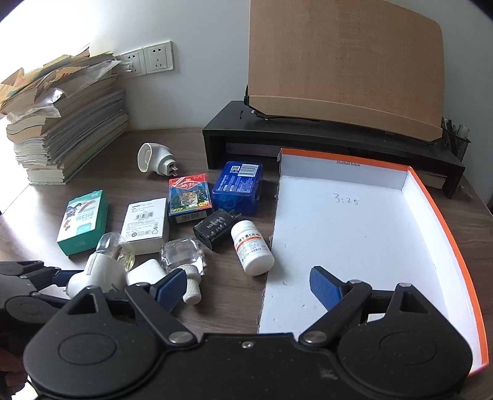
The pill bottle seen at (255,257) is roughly 1.2 inches across.
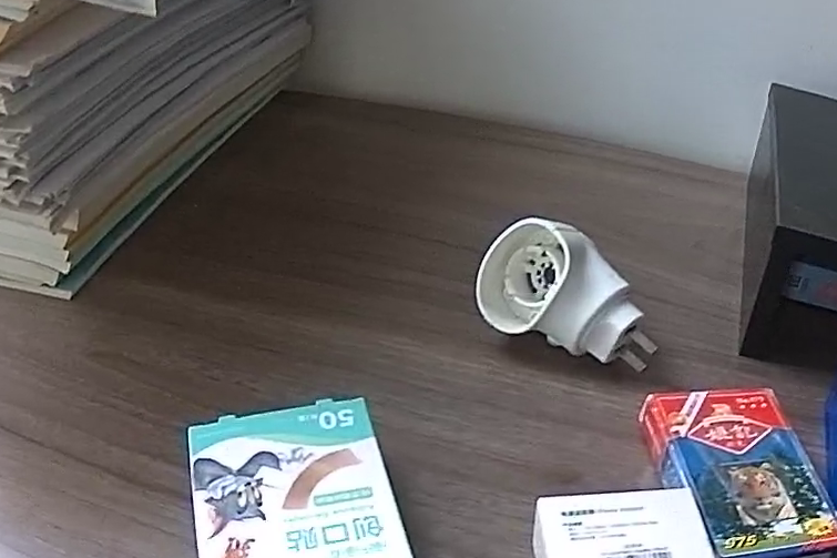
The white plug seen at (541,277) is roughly 1.9 inches across.
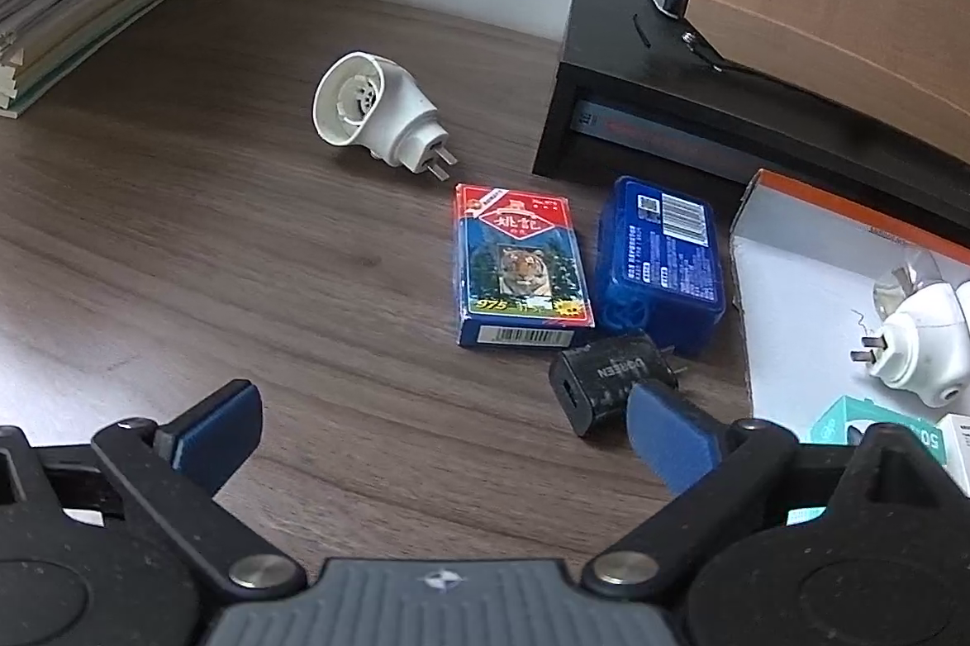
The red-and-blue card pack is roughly 2.4 inches across.
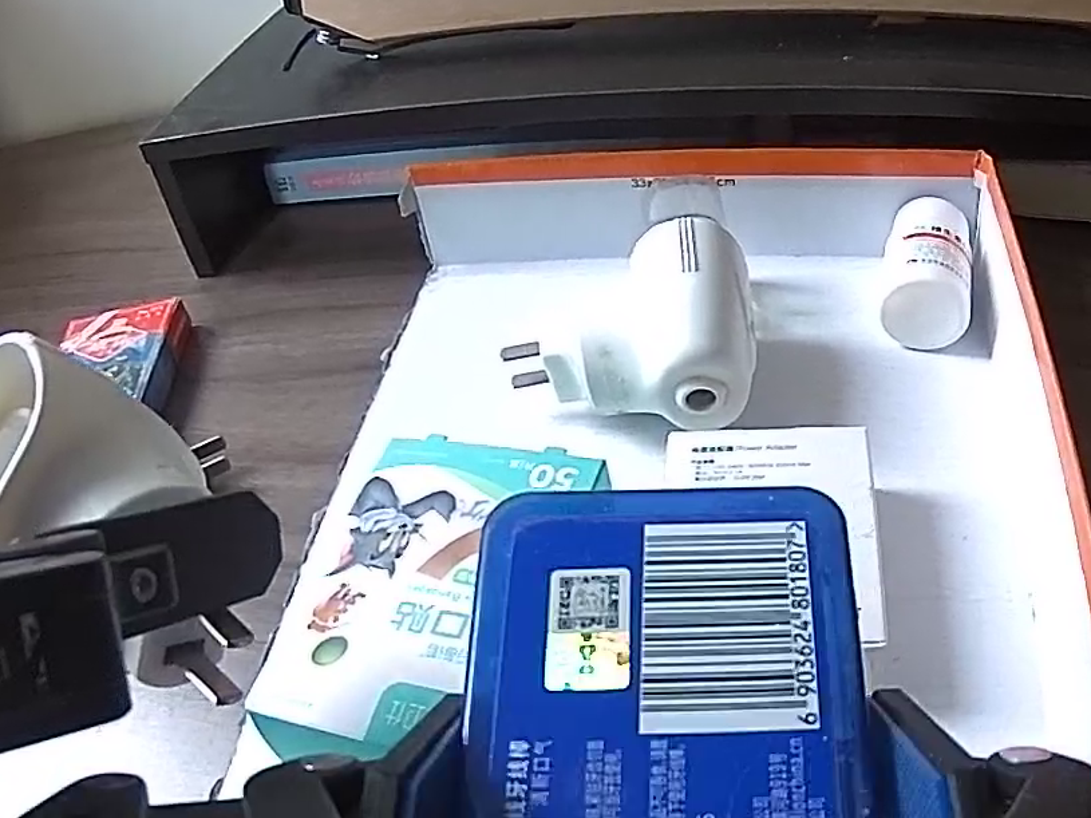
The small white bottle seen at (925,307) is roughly 1.2 inches across.
